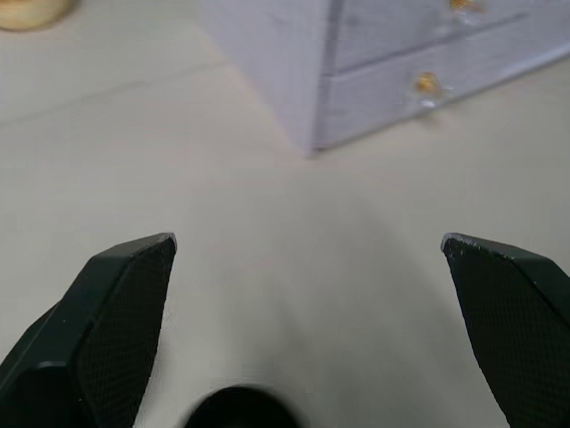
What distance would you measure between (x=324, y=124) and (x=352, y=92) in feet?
0.08

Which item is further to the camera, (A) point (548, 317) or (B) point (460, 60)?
(B) point (460, 60)

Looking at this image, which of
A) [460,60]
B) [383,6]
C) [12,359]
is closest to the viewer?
[12,359]

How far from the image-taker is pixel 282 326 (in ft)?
0.64

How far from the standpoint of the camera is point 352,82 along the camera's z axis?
228 millimetres

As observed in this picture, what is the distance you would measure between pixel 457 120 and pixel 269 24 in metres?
0.16

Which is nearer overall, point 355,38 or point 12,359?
point 12,359

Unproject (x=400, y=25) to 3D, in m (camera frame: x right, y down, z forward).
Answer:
(0.062, -0.101, 0.213)

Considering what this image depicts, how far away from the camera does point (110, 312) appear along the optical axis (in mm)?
63

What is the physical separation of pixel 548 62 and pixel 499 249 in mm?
345

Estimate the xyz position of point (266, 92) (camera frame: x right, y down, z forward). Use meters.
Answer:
(-0.014, -0.091, 0.298)

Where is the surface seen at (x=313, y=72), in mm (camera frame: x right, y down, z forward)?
(16, -80, 223)

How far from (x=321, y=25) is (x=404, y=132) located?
12.3cm

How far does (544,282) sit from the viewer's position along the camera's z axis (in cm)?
7.0

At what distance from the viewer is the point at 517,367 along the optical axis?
72mm

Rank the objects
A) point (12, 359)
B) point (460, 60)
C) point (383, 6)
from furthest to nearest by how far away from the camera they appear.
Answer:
point (460, 60) > point (383, 6) > point (12, 359)

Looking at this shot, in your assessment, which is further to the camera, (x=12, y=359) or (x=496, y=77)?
(x=496, y=77)

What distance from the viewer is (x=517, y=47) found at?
29.3 cm

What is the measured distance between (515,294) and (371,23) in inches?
6.74

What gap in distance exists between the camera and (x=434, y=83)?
267 millimetres

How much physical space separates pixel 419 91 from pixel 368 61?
0.06 meters

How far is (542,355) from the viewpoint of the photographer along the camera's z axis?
0.07 m

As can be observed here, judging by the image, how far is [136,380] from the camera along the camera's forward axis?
0.241ft
